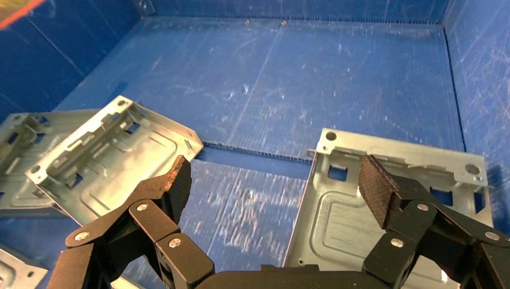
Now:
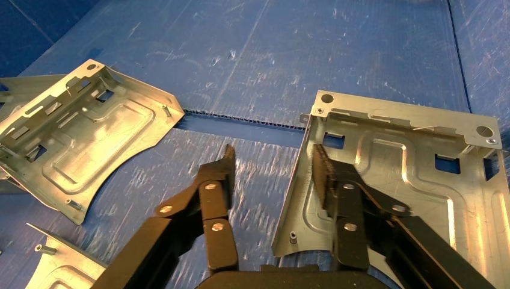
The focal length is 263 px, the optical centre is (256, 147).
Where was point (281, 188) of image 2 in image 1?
[290, 217]
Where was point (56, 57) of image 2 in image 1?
[88, 90]
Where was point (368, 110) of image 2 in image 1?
[367, 148]
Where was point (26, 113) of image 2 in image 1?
[67, 147]
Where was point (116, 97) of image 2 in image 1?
[142, 129]
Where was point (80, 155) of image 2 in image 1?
[112, 183]
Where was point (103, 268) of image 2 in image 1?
[136, 287]
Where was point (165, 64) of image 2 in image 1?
[184, 97]
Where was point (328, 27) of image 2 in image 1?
[333, 63]
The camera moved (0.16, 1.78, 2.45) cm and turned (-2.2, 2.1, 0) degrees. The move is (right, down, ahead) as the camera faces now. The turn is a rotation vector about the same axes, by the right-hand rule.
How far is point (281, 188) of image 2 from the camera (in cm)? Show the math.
In image 1: (290, 217)
Lens distortion: small
Without the rotation = (290, 217) rotated by (2.2, -2.1, 0) degrees = (280, 206)
Parallax in y = 206 − 188 = 18 px
Pixels from centre = 206 − 147 = 59 px
Depth = (focal length × move down − pixels from centre × move ahead) ÷ parallax = (263 × 1.78 − 59 × 2.45) ÷ 18 = (468.14 − 144.55) ÷ 18 = 323.59 ÷ 18 = 18.0 cm
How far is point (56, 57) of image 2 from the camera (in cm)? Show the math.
In image 1: (88, 90)
Lens distortion: small
Without the rotation = (88, 90) rotated by (2.2, -2.1, 0) degrees = (72, 78)
Parallax in y = 78 − 57 = 21 px
Pixels from centre = 78 − 147 = -69 px
Depth = (focal length × move down − pixels from centre × move ahead) ÷ parallax = (263 × 1.78 − (-69) × 2.45) ÷ 21 = (468.14 − (-169.05)) ÷ 21 = 637.19 ÷ 21 = 30.3 cm
